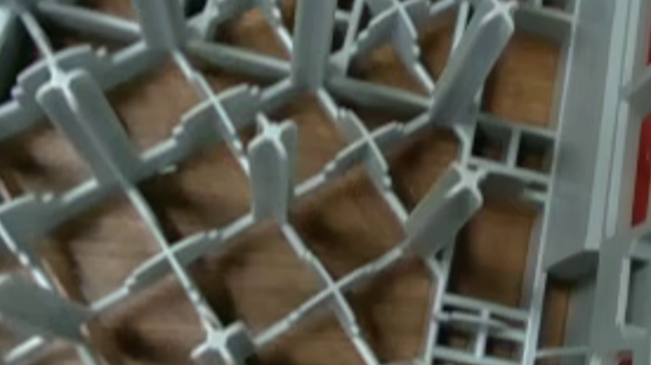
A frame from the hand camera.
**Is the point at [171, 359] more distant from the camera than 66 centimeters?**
No.

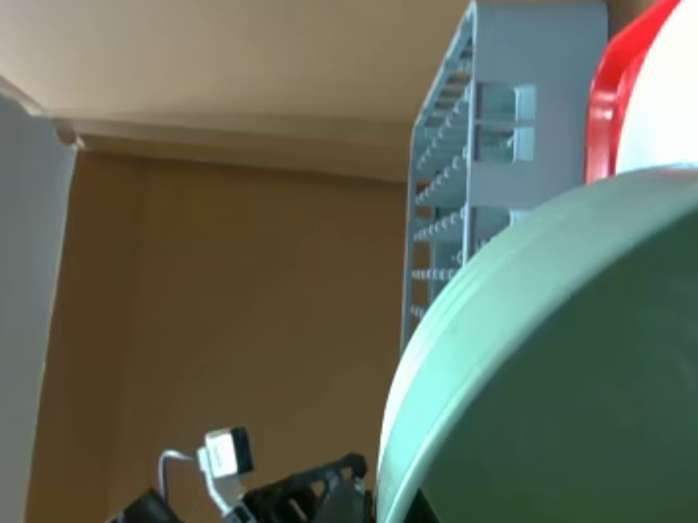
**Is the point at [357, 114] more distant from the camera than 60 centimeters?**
Yes.

